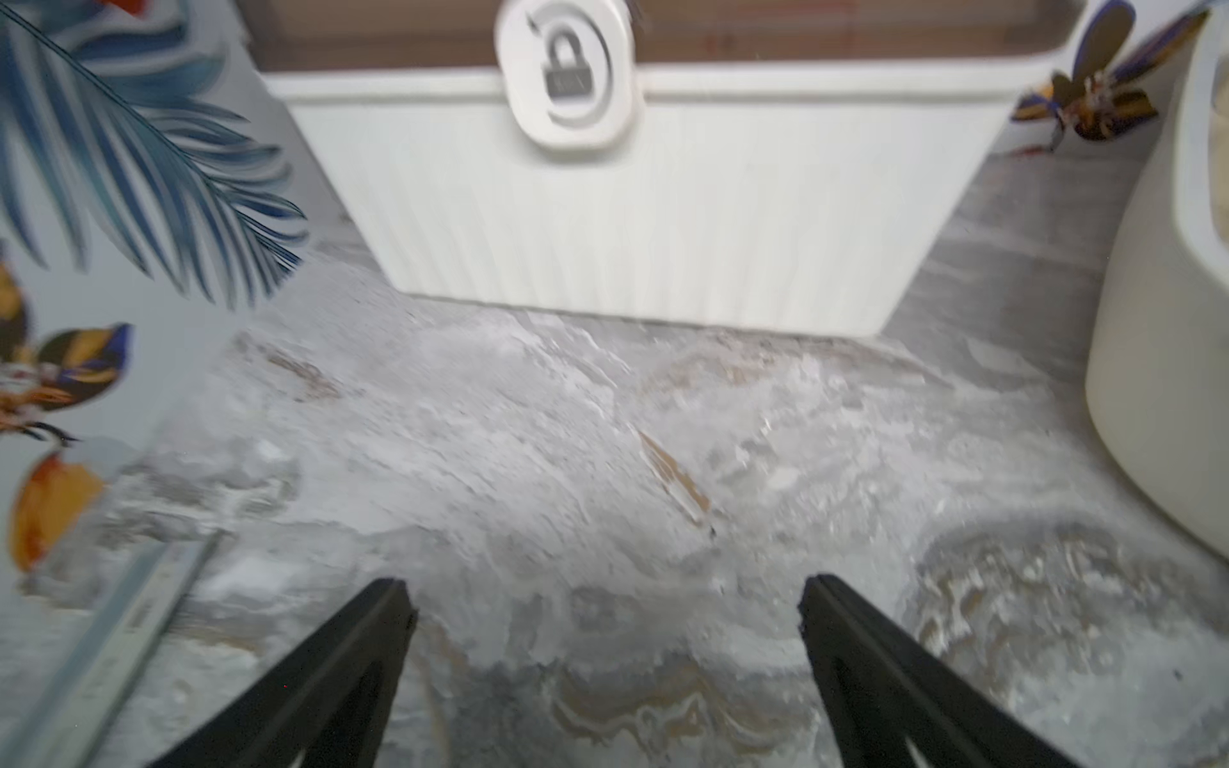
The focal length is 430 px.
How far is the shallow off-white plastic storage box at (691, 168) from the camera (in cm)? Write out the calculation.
Actual size ≈ 29.4 cm
Opposite edges: (324, 168), (977, 168)
Apparent size = 977 - 324 = 653 px
Depth = focal length * actual size / apparent size = 430 * 29.4 / 653 = 19.4 cm
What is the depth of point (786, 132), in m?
0.16
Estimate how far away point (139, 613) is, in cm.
17.4
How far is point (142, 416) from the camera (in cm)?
27.8
